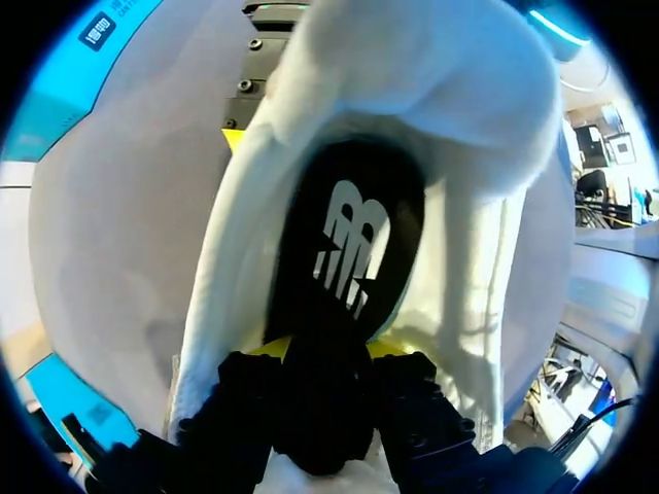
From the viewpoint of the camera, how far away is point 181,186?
118 millimetres

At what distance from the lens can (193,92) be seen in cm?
10.7

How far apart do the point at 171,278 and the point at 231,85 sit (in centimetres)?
14.5

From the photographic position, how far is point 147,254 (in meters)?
0.121

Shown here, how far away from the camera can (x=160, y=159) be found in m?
0.113

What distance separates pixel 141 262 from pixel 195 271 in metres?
0.054

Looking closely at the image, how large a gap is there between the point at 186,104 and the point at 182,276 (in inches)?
5.06

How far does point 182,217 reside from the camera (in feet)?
0.396

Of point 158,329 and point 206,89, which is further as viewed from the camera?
point 158,329

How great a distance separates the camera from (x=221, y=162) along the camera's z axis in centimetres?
11.8

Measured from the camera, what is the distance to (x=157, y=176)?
0.115 meters

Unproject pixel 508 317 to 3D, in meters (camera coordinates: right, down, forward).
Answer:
(0.176, 0.064, 0.151)

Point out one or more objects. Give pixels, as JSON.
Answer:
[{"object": "black insole", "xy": [349, 248]}]

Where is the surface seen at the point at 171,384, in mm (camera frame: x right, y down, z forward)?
(-146, 123, 135)

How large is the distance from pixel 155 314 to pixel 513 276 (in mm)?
308

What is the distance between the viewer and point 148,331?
5.07 inches
